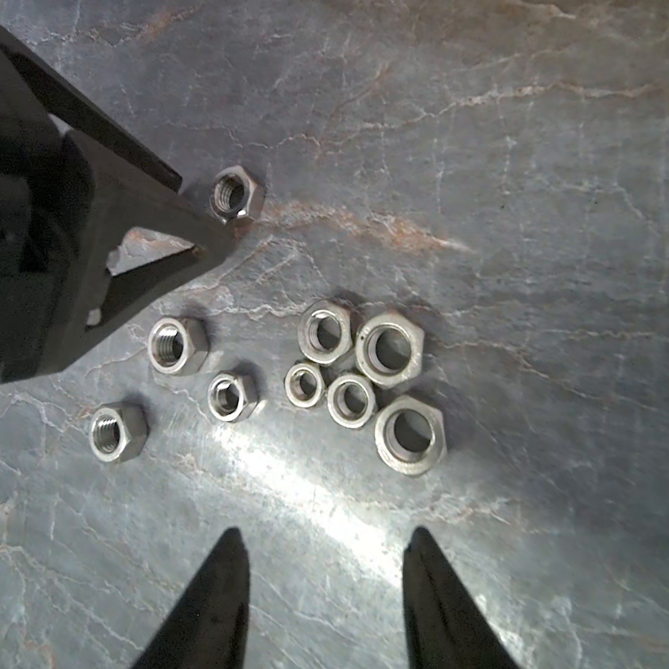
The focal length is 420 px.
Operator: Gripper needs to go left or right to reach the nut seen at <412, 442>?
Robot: Right.
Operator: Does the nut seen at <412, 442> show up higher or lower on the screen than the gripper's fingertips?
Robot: Higher.
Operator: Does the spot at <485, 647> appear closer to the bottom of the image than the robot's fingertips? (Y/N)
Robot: Y.
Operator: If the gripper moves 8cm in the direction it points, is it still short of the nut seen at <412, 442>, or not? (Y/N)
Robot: N.
